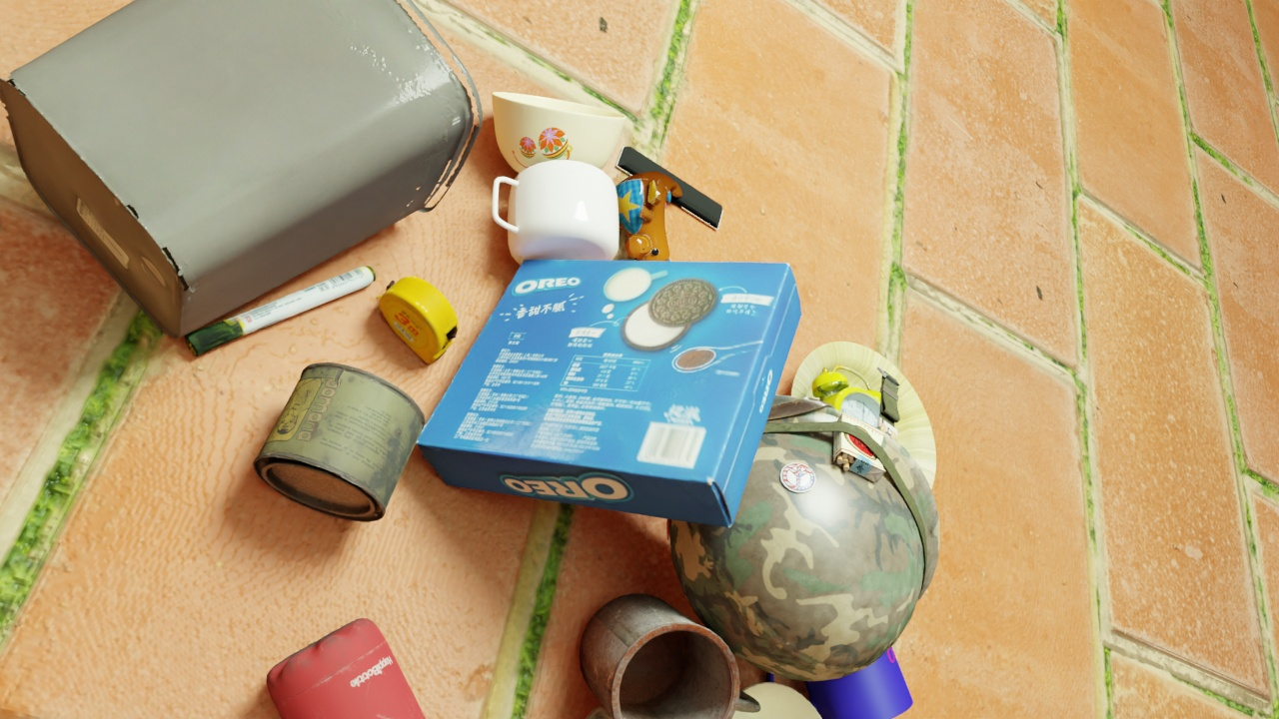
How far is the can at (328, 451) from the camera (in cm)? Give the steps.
Opposite edges: (368, 372), (306, 507)
Physical span ≈ 10.0 cm
Apparent span = √((368 − 306)² + (507 − 372)²) = 149 px
Focal length ≈ 920 px
Depth = focal length × physical span ÷ apparent span = 920 × 10.0 ÷ 149 = 61.7 cm
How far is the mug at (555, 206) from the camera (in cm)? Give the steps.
Opposite edges: (491, 213), (619, 213)
Physical span ≈ 10.8 cm
Apparent span = 619 − 491 = 128 px
Depth = focal length × physical span ÷ apparent span = 920 × 10.8 ÷ 128 = 77.6 cm
